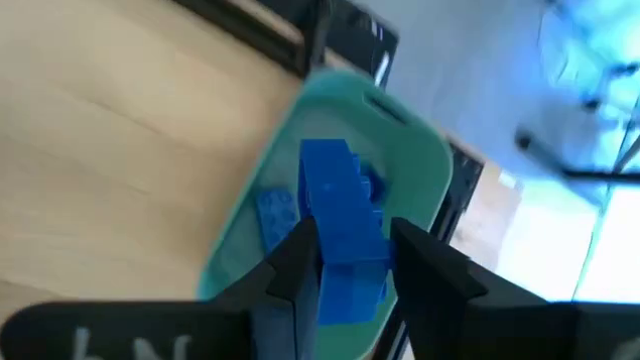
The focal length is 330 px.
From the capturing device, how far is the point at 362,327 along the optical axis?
267 mm

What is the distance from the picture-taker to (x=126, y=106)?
10.03 inches

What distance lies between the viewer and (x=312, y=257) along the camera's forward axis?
0.081 metres

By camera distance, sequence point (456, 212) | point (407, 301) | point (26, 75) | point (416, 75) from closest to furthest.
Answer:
point (407, 301) → point (26, 75) → point (456, 212) → point (416, 75)

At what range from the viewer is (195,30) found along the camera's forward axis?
0.268 m

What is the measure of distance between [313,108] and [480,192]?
0.742 ft

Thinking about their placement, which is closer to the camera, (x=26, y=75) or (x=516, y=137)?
(x=26, y=75)

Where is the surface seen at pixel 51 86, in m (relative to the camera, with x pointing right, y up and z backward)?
(-0.197, 0.069, -0.236)

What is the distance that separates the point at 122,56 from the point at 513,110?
1.746 m

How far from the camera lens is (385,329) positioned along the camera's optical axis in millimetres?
346

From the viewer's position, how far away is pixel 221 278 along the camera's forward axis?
0.286m

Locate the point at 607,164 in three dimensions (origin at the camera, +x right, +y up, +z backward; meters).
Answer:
(1.704, 0.089, -1.913)

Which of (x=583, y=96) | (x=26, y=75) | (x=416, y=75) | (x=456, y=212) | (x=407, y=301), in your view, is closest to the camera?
(x=407, y=301)

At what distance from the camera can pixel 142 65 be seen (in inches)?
10.10

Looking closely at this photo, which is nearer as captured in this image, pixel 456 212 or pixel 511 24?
pixel 456 212

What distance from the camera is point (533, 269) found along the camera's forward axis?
5.474ft

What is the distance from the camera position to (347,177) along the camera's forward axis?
0.412ft

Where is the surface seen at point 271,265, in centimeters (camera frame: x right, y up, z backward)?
(-1.0, -1.8, -7.0)

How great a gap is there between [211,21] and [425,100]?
1.238 meters

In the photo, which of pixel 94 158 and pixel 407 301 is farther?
pixel 94 158

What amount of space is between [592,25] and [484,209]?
6.761 feet

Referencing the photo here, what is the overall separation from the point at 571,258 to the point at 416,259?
222.6 centimetres

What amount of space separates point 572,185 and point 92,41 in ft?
6.978
